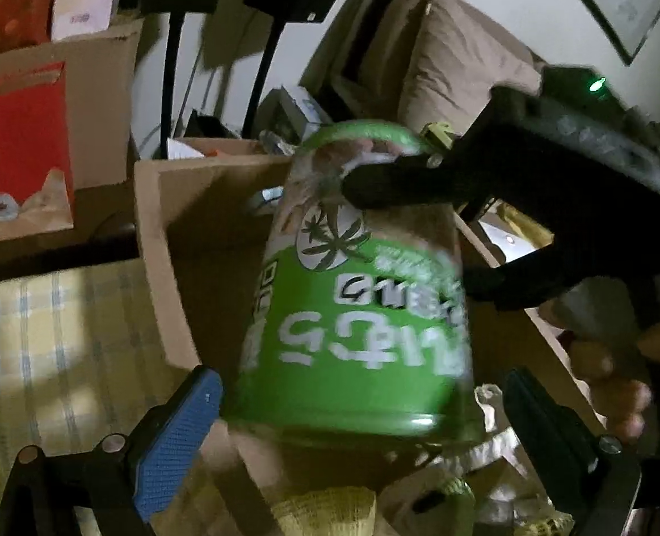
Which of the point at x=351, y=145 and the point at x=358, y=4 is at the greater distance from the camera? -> the point at x=358, y=4
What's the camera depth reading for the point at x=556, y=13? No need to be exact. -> 87 centimetres
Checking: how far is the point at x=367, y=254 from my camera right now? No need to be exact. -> 12 centimetres
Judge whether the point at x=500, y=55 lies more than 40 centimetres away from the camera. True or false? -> true
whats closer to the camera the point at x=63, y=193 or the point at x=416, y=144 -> the point at x=416, y=144
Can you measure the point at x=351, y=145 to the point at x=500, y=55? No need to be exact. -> 90 centimetres
